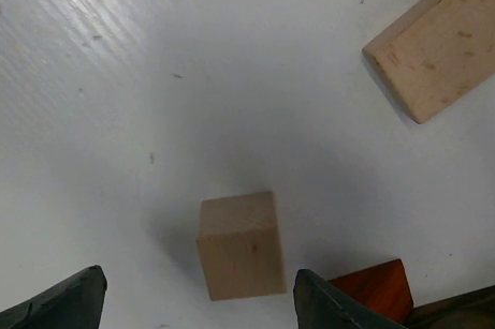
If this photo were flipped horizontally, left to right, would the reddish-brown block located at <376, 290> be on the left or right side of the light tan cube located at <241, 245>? Left.
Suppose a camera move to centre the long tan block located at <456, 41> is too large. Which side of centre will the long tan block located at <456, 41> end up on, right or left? Left.
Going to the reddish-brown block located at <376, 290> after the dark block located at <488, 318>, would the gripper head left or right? Left.
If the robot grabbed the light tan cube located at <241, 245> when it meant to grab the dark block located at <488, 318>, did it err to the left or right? Left.
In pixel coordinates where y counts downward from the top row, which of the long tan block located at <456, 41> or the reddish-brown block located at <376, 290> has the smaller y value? The long tan block.
